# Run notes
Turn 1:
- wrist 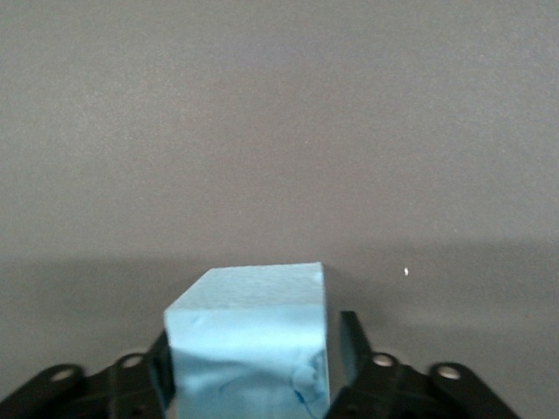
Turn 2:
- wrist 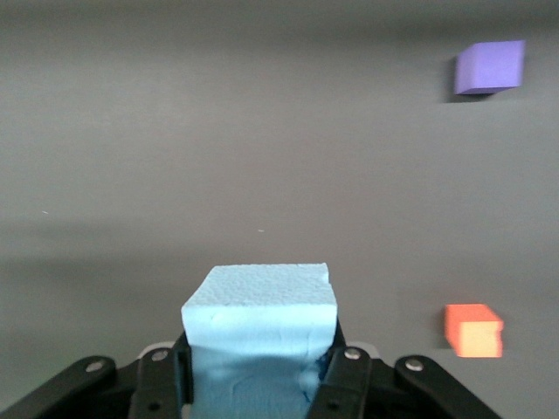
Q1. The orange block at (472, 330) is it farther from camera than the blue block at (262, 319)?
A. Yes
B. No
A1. A

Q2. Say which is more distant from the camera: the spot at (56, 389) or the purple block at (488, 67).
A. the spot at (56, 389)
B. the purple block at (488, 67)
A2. B

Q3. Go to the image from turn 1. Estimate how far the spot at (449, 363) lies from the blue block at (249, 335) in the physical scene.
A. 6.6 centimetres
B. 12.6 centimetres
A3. A

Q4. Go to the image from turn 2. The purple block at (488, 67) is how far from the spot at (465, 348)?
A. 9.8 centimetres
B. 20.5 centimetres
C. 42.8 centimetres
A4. C

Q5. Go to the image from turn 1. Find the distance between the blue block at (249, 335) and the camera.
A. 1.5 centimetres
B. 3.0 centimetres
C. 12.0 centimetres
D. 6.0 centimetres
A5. C

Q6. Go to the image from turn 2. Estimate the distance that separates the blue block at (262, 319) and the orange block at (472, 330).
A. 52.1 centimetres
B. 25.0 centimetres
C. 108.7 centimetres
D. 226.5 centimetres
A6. A

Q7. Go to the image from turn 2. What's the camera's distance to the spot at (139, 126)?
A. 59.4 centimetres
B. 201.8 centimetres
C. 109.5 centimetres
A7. A

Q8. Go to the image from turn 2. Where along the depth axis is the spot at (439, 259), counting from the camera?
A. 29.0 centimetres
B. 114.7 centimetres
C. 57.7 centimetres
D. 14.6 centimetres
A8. C

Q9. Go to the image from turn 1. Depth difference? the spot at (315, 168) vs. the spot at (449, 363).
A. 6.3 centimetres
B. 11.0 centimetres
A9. A

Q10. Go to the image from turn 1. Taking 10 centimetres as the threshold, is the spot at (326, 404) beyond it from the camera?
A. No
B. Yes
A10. B

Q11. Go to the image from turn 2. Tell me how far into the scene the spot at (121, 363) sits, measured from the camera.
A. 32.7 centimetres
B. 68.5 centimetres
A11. B

